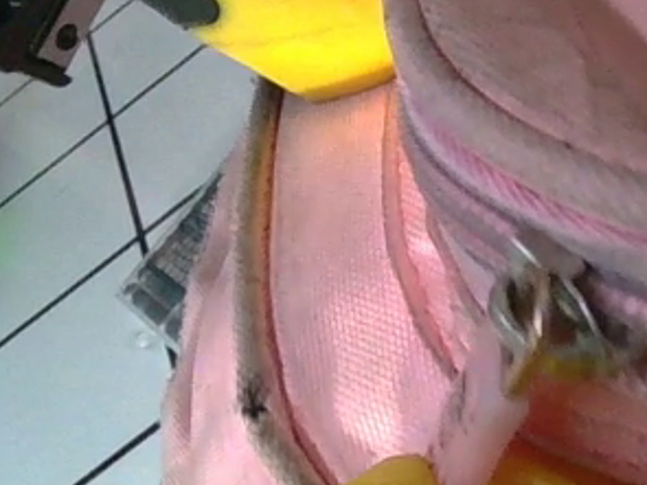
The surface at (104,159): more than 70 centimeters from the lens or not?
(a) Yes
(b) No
(b)
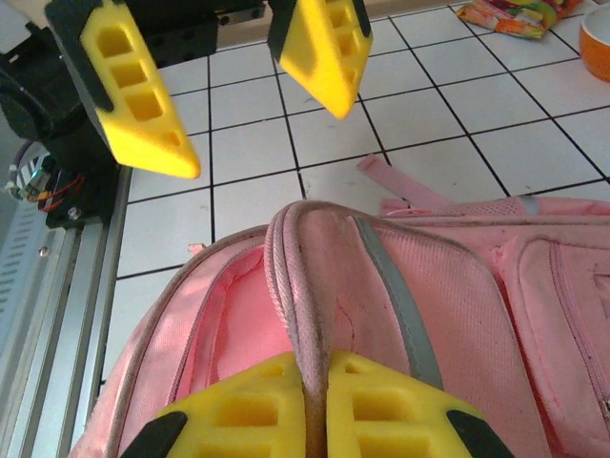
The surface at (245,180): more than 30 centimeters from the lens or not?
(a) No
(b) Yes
(b)
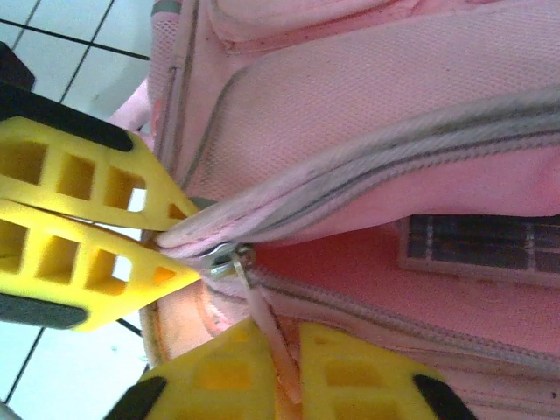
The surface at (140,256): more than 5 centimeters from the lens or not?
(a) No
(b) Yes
(b)
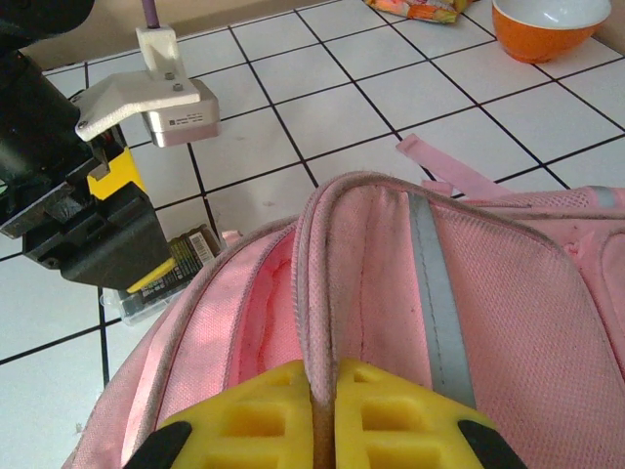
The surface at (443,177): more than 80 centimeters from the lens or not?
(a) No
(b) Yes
(a)
